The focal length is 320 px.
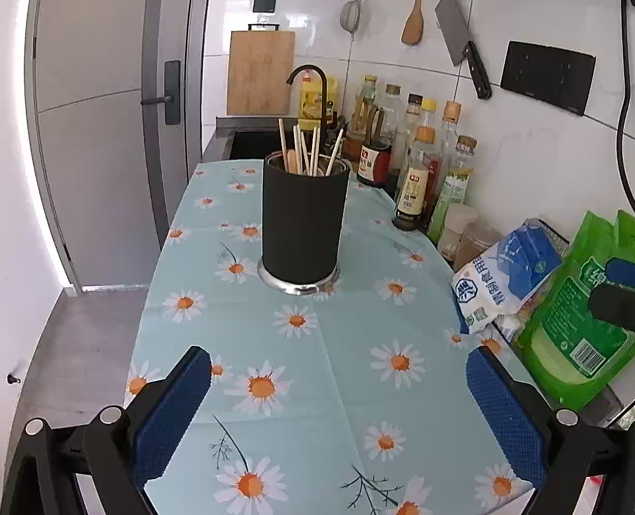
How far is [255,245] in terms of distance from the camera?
20.27 inches

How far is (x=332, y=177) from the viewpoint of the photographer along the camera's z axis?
1.165 feet

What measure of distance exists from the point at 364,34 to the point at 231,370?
118.3cm

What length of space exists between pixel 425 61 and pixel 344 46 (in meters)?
0.664

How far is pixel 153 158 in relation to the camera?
1262mm

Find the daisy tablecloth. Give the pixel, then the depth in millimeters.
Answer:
(329,412), 286 millimeters

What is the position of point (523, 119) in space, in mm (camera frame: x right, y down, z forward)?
(313, -217, 383)

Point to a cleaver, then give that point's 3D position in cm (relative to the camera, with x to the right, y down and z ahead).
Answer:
(461, 44), at (27.0, -41.8, 47.0)

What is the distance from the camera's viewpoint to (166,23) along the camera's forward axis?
927mm

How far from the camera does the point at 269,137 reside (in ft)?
3.990

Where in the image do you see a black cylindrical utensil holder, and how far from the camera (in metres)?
(305,222), 0.378 metres

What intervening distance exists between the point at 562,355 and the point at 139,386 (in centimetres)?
48.3

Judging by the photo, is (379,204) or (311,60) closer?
(379,204)

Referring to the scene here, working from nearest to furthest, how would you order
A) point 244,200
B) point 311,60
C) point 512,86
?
1. point 512,86
2. point 244,200
3. point 311,60

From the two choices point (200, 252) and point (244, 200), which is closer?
point (200, 252)

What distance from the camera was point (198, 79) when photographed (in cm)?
110.2

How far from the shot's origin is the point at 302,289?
431mm

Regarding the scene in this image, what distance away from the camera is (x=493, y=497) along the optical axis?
0.200 meters

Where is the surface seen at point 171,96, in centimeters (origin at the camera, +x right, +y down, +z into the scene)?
(-62.1, -66.7, 110.6)

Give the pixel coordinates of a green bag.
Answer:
(592, 320)

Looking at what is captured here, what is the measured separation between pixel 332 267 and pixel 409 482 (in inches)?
11.81

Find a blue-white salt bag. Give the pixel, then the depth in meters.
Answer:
(505, 278), 0.383 meters

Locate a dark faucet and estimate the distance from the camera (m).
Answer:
(324, 95), 1.093 m
